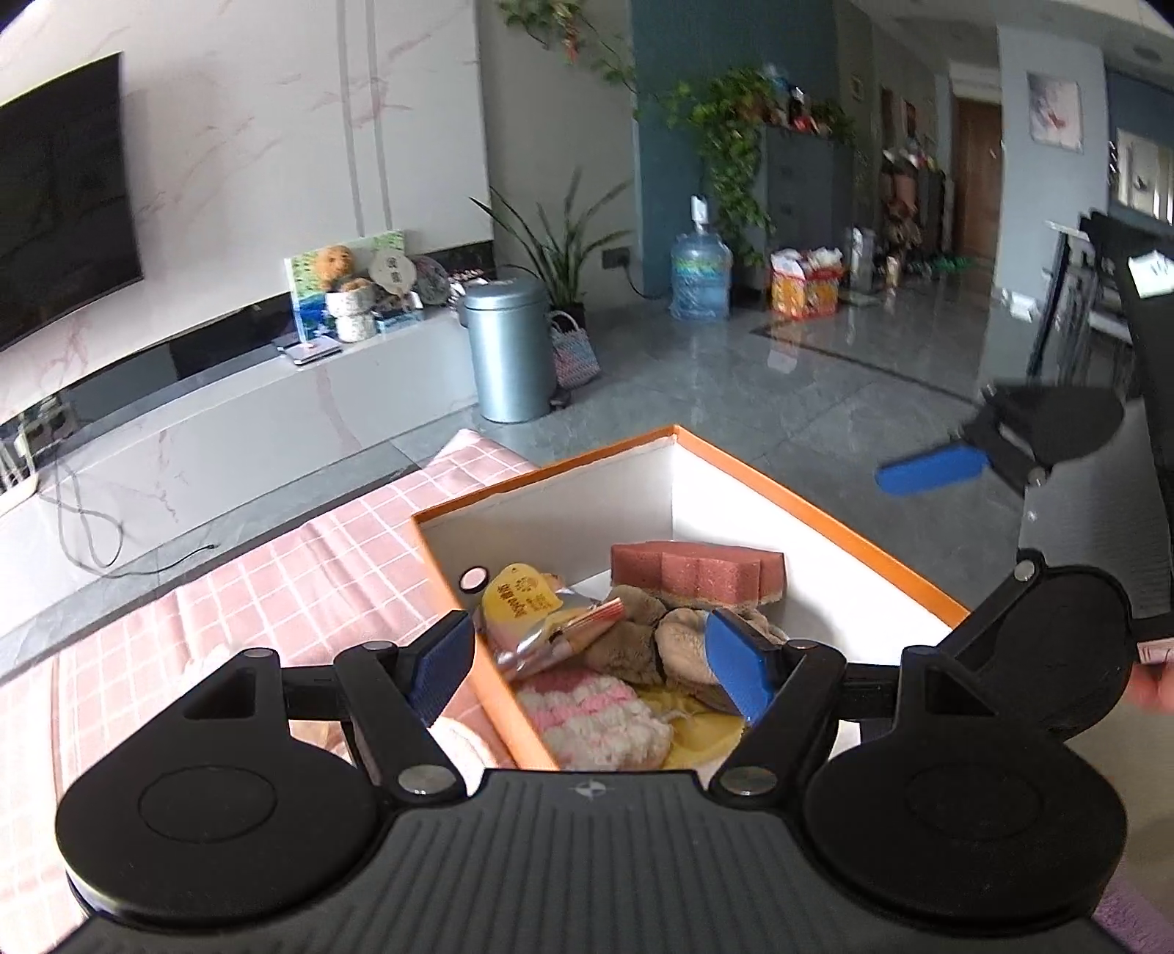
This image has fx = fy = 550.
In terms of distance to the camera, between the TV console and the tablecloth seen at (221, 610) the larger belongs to the TV console.
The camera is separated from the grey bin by 1.51 meters.
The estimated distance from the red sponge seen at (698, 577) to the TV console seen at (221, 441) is 1.39 meters.
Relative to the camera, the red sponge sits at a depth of 0.31 meters.
